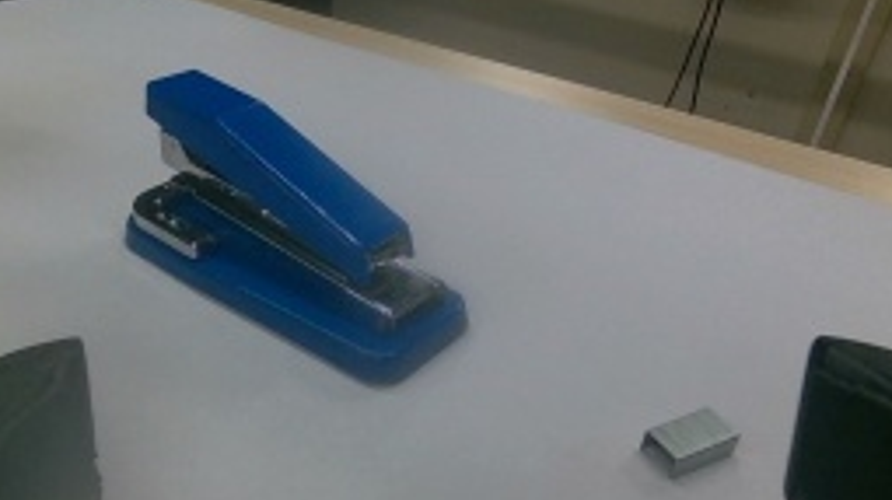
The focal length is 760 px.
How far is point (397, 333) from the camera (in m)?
0.236
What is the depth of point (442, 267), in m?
0.288
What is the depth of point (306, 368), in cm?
23.9
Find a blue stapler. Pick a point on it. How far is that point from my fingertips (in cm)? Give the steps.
Where the fingertips would meet: pixel (433, 361), depth ≈ 11.2 cm
Blue stapler: pixel (264, 225), depth ≈ 26.4 cm
Forward = object depth - fingertip depth = 26.4 - 11.2 = 15.2 cm
Right of the fingertips ≈ -4.7 cm
Down from the fingertips ≈ -3.8 cm
Distance = √(forward² + right² + down²) = √(15.2² + (-4.7)² + (-3.8)²) = 16.4 cm
